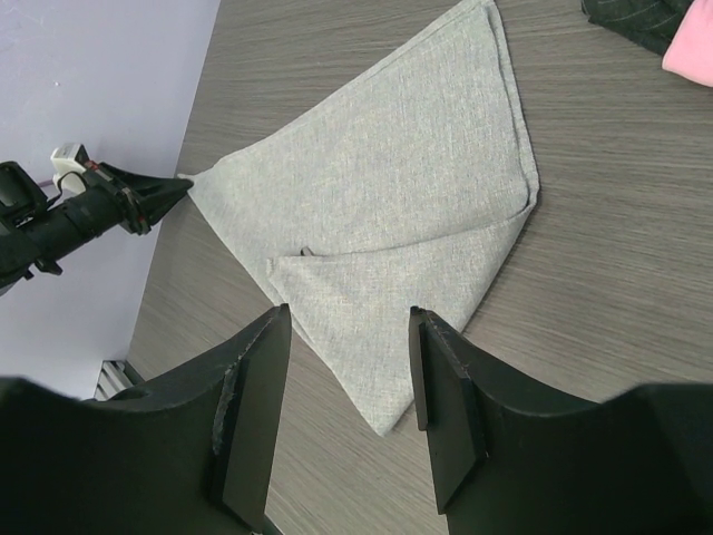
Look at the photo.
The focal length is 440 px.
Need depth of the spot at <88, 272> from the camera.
The camera is separated from the spot at <88, 272> by 70.2 centimetres.
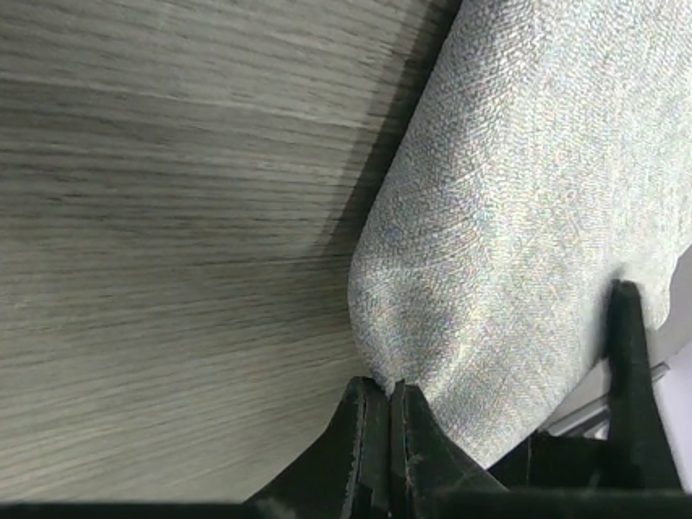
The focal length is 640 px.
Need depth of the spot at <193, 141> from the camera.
The camera is separated from the spot at <193, 141> by 10.3 centimetres.
